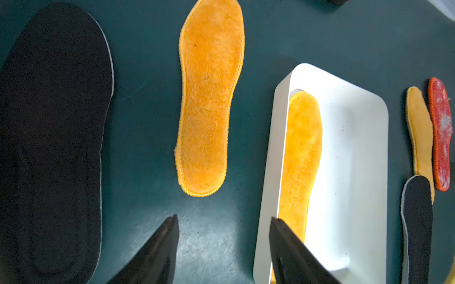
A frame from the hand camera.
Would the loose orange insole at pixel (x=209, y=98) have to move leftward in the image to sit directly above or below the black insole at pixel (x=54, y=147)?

yes

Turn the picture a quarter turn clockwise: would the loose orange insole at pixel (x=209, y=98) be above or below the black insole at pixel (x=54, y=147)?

below

